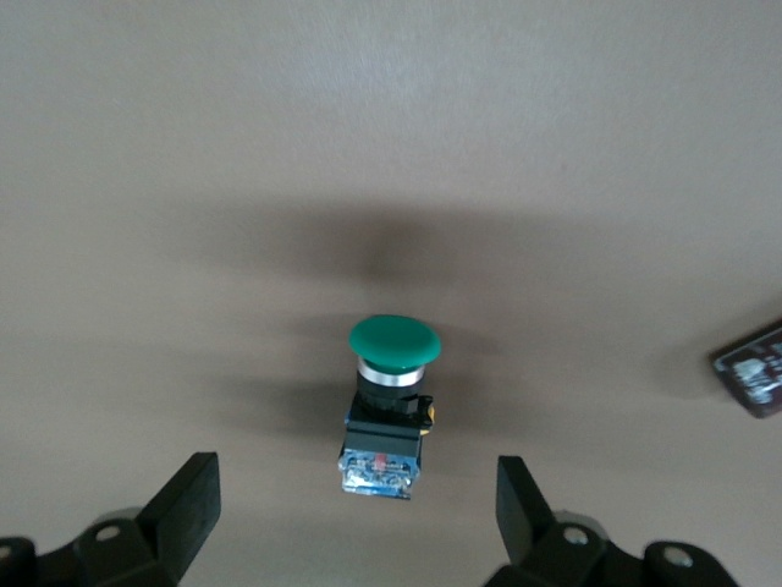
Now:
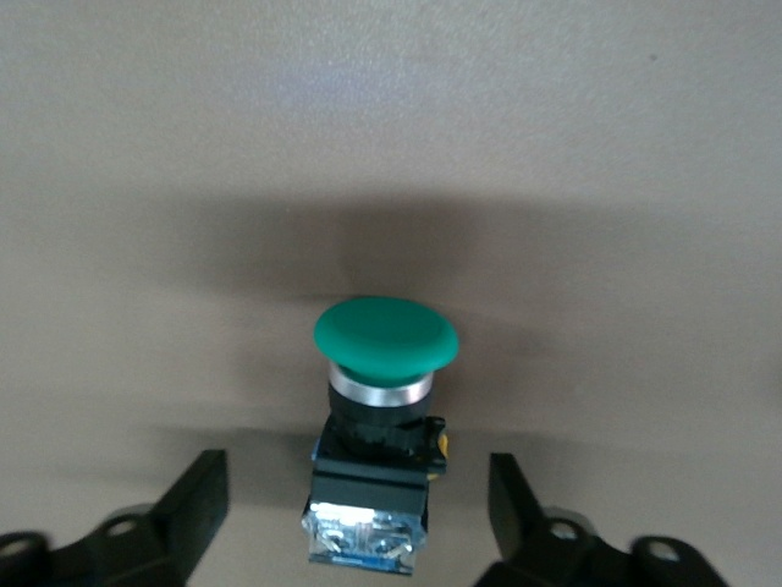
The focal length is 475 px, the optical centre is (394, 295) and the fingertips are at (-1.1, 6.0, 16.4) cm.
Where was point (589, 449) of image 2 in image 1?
[531, 409]
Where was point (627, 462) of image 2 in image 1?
[564, 419]
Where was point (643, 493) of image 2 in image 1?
[571, 440]
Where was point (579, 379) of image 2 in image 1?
[530, 364]
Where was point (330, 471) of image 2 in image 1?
[356, 428]
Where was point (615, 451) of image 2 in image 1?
[554, 412]
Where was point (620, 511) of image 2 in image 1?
[555, 453]
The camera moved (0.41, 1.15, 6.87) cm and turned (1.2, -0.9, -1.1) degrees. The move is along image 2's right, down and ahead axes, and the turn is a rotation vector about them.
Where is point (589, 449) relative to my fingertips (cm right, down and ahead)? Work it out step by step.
Match in image 1: (531, 409)
Lens distortion: small
Corrected for the turn = (531, 409) rotated by (-1.2, 0.9, 1.1) degrees = (538, 423)
Shift in x = 538 - 589 = -51 px
Pixels from centre = 538 - 394 = 144 px
Depth = (focal length * move right - pixels from centre * move ahead) / shift = (475 * 0.41 - 144 * 6.87) / (-51) = (194.75 - 989.28) / (-51) = -794.53 / (-51) = 15.6 cm
Right of the camera = (x - centre x) * depth / focal length = (589 - 394) * 15.6 / 475 = 6.4 cm
Down from the camera = (y - centre y) * depth / focal length = (449 - 295) * 15.6 / 475 = 5.1 cm
Offset = (right, down, depth) - fingertips = (6.4, 5.1, 15.6) - (-1.1, 6.0, 16.4) = (7.5, -0.9, -0.8) cm
Is that point where the fingertips would close? no
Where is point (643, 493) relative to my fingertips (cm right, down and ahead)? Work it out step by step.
Match in image 1: (571, 440)
Lens distortion: small
Corrected for the turn = (571, 440) rotated by (-1.2, 0.9, 1.1) degrees = (578, 455)
Shift in x = 578 - 643 = -65 px
Pixels from centre = 578 - 394 = 184 px
Depth = (focal length * move right - pixels from centre * move ahead) / shift = (475 * 0.41 - 184 * 6.87) / (-65) = (194.75 - 1264.08) / (-65) = -1069.33 / (-65) = 16.5 cm
Right of the camera: about 8.8 cm
Down from the camera: about 7.0 cm
Offset = (right, down, depth) - fingertips = (8.8, 7.0, 16.5) - (-1.1, 6.0, 16.4) = (9.9, 1.0, 0.1) cm
Is that point where the fingertips would close? no
